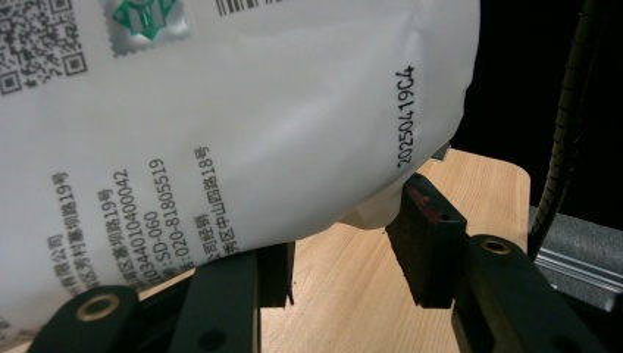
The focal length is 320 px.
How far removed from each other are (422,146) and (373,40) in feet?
0.08

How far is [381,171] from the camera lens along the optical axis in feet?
0.21

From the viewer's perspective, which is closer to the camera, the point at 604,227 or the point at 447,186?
the point at 447,186

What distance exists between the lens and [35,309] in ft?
0.20

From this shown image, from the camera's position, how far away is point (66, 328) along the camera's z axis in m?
0.05

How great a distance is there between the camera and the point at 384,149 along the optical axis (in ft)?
0.21

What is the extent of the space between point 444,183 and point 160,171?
0.969 feet

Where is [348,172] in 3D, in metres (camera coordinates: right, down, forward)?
(0.007, -0.001, 0.062)

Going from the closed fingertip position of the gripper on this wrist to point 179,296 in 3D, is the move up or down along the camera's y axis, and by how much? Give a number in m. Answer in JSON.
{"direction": "down", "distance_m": 0.017}

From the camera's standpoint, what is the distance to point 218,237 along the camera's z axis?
0.204ft

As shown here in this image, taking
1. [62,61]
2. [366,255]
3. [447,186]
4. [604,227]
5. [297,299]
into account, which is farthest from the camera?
[604,227]

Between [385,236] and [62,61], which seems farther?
[385,236]

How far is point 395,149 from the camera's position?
6.4 centimetres

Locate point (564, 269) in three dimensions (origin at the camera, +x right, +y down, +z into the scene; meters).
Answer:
(0.768, 0.282, 0.960)

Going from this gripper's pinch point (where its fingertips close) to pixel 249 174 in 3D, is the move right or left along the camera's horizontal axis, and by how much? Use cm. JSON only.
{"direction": "left", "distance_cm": 2.1}

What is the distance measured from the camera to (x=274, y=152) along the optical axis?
58 millimetres

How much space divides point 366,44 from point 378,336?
175mm

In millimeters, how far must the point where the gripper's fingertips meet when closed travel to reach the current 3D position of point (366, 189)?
48

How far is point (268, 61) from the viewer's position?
0.06 metres

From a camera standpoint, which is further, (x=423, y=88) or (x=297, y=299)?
(x=297, y=299)

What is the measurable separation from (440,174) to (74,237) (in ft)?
1.03

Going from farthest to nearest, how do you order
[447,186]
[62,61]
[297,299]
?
[447,186] > [297,299] > [62,61]

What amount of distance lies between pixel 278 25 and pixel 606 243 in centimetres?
141.3

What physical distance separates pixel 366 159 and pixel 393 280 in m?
0.18

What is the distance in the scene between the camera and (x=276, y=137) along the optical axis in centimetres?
5.8

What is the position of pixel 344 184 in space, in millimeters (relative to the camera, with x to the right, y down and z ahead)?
(6, 2, 63)

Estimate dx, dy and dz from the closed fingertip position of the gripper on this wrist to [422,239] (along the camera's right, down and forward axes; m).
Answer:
(0.017, 0.007, -0.038)
